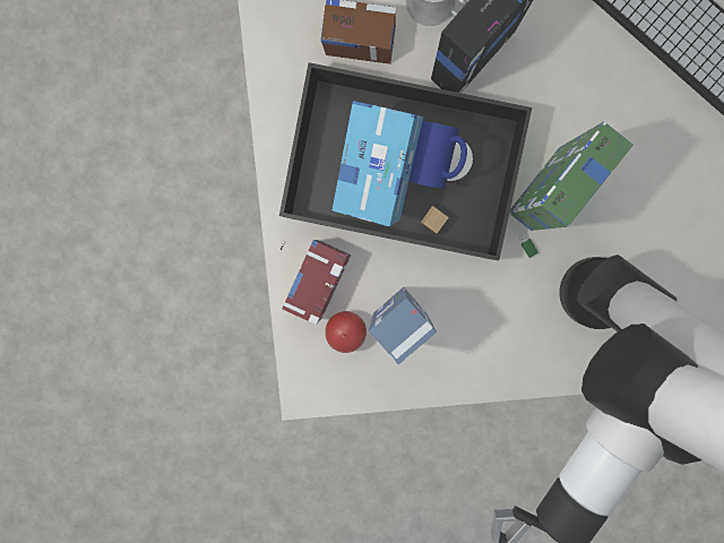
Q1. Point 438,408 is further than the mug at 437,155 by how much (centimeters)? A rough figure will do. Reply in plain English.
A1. It's 102 centimeters farther away.

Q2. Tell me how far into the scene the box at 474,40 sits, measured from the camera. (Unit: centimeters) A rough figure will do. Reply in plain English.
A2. The camera is 72 centimeters from the box at 474,40.

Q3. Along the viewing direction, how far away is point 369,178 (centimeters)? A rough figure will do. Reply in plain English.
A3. Close to 81 centimeters.

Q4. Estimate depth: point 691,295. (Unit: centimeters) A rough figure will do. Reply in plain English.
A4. Maybe 92 centimeters.

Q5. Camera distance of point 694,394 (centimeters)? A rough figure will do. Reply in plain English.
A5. Approximately 44 centimeters.

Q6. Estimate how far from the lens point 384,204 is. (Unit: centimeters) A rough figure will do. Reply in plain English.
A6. It's roughly 81 centimeters from the lens.

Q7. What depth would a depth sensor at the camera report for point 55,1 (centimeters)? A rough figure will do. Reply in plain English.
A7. Point 55,1 sits about 185 centimeters away.

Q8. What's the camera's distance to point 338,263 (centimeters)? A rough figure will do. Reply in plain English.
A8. Roughly 88 centimeters from the viewpoint.

